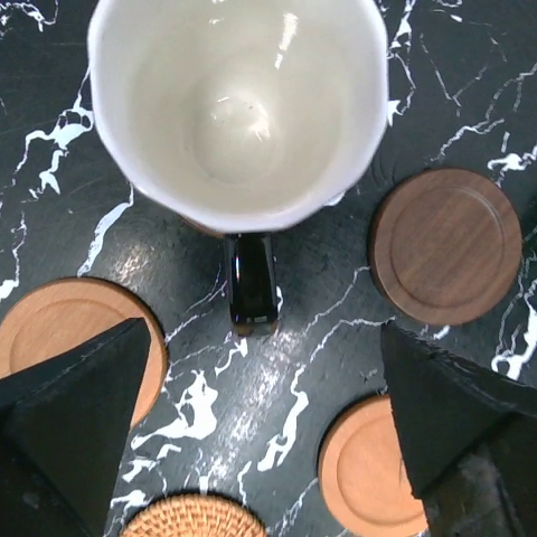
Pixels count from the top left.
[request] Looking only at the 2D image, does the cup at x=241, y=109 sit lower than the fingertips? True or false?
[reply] False
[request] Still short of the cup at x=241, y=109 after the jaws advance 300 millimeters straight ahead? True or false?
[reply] False
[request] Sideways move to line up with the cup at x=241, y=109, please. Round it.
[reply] Left by 1 centimeter
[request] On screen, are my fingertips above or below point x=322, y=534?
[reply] Above
